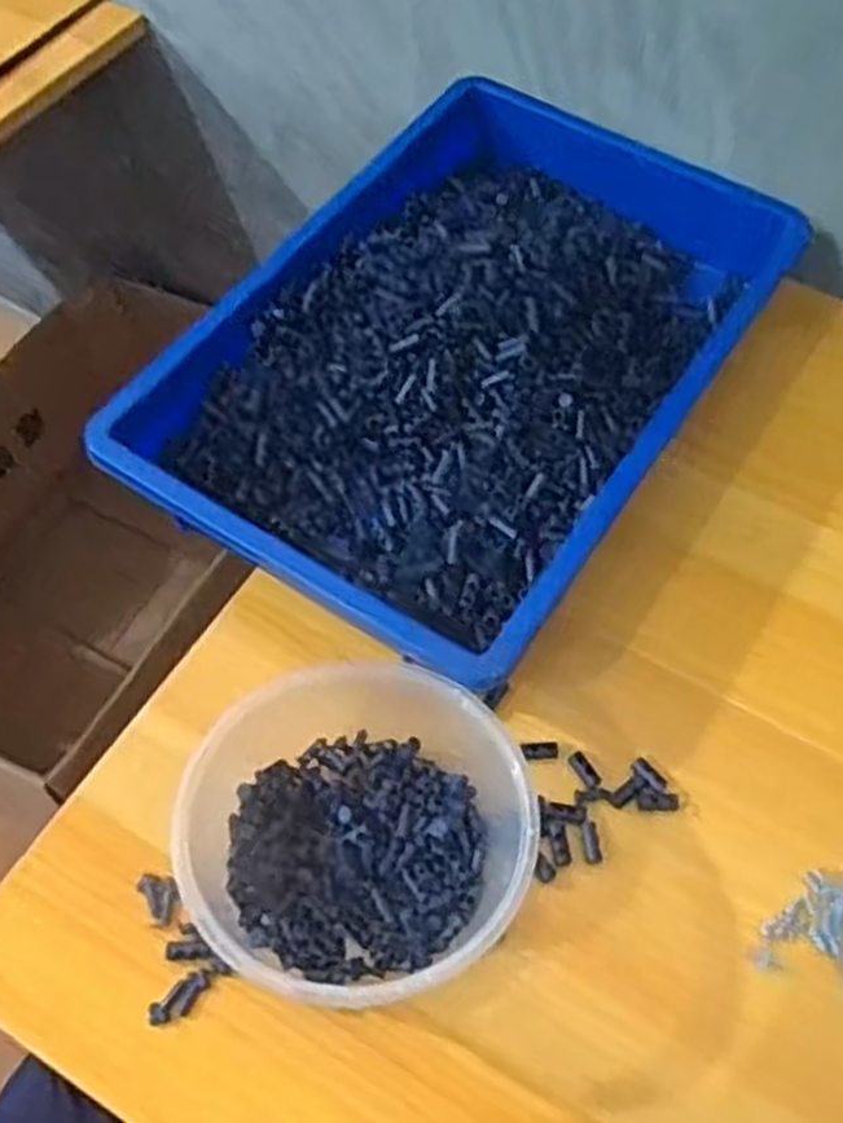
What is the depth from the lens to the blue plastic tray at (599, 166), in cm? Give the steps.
Edge pixels: (600, 127), (288, 586)
True span across the line of sight ~ 31.5 cm
Span in the image = sqrt((600 - 288)**2 + (586 - 127)**2) = 555 px
Focal length ~ 1030 px
Distance from the camera = focal length * true span / span in the image = 1030 * 31.5 / 555 = 58.5 cm
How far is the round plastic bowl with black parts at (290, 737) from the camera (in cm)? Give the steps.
Edge pixels: (170, 835), (540, 835)
True span across the line of sight ~ 15.9 cm
Span in the image = 540 - 170 = 370 px
Distance from the camera = focal length * true span / span in the image = 1030 * 15.9 / 370 = 44.3 cm
